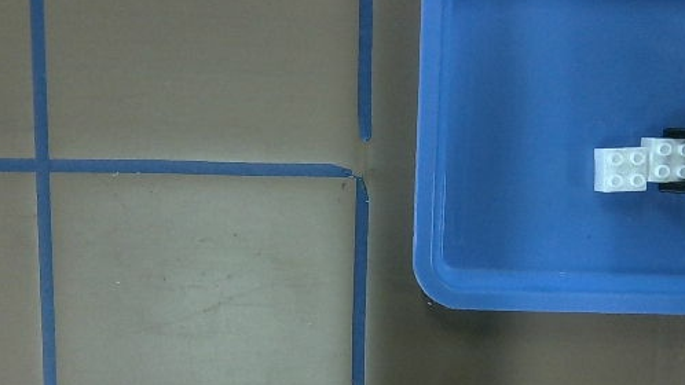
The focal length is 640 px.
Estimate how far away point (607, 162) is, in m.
0.46
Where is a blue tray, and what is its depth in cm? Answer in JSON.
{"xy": [570, 46], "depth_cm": 47.4}
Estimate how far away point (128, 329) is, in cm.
49.2
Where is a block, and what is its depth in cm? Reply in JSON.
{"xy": [622, 167], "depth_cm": 46.4}
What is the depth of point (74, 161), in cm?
47.7
